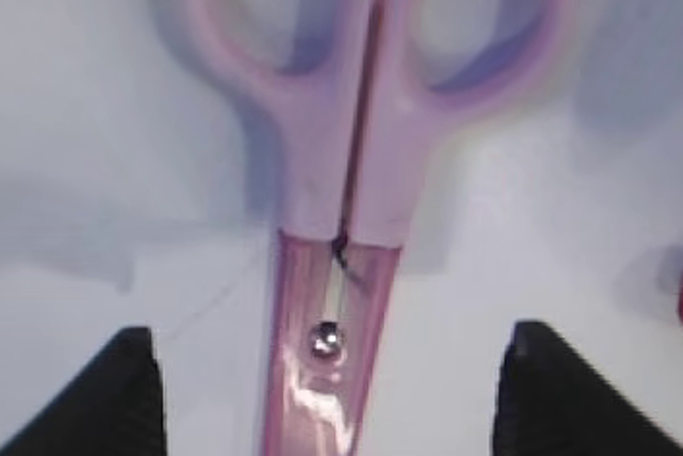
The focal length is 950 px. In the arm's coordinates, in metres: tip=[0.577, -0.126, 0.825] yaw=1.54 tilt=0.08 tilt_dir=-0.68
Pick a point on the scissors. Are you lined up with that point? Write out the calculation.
Scissors: at (359, 119)
Where the gripper would land: (330, 245)
Offset right in the image ~ 0.003 m
Offset up in the image ~ 0.020 m
Image right, in the arm's axes = (cos(yaw), sin(yaw)) = (cos(1.54), sin(1.54)) = (0.031, 1.000)
Image up, in the arm's axes = (-sin(yaw), cos(yaw)) = (-1.000, 0.031)
Move = offset right * image right + offset up * image up = 0.003 * (0.031, 1.000) + 0.020 * (-1.000, 0.031) = (-0.020, 0.004) m
New position = tip + move = (0.577, -0.126) + (-0.020, 0.004) = (0.557, -0.122) m
Length of the move = sqrt((-0.020)**2 + 0.004**2) = 0.02040 m
Lined up (within 0.02 m)? 0.02040 >= 0.02, so no
